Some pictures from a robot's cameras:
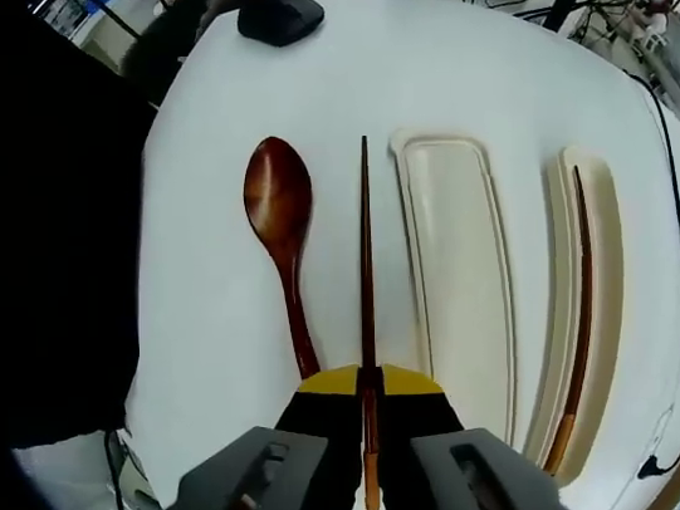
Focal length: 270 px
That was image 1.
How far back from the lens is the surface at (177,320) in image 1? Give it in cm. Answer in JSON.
{"value_cm": 14.9}
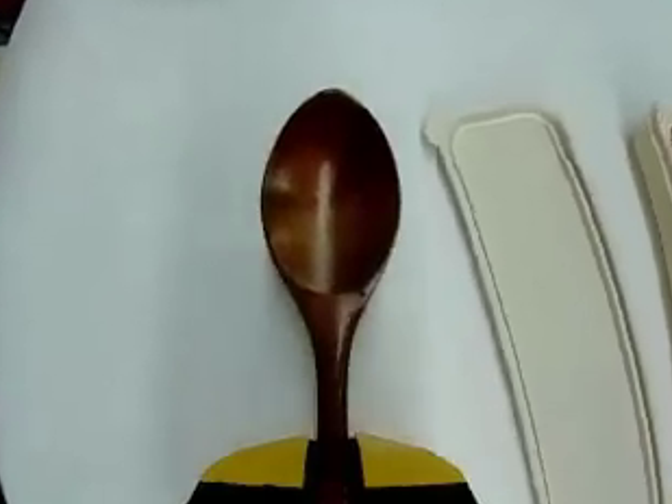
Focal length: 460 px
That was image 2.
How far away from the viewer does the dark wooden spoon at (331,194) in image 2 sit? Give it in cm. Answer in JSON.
{"value_cm": 13.0}
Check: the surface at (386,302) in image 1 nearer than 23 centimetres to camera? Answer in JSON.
{"value": true}
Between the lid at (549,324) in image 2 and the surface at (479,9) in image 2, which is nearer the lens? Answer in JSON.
{"value": "lid at (549,324) in image 2"}
